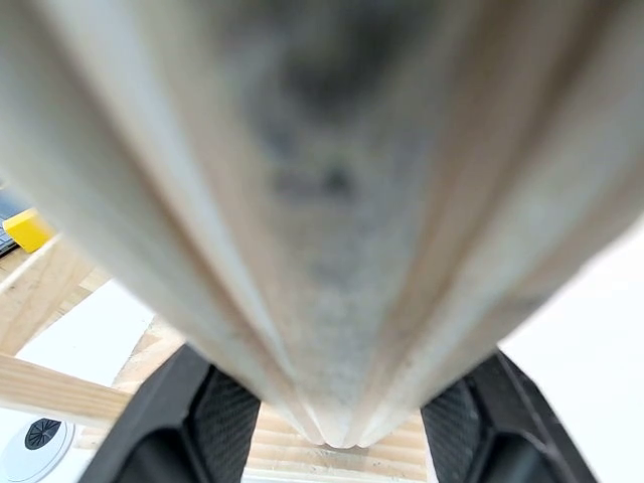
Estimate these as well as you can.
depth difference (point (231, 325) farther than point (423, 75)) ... 2.5 centimeters
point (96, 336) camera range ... 26.1 centimeters
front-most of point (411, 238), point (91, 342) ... Point (411, 238)
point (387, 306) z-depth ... 5.0 centimeters
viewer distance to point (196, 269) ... 4.9 centimeters
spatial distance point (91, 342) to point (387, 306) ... 30.3 centimeters
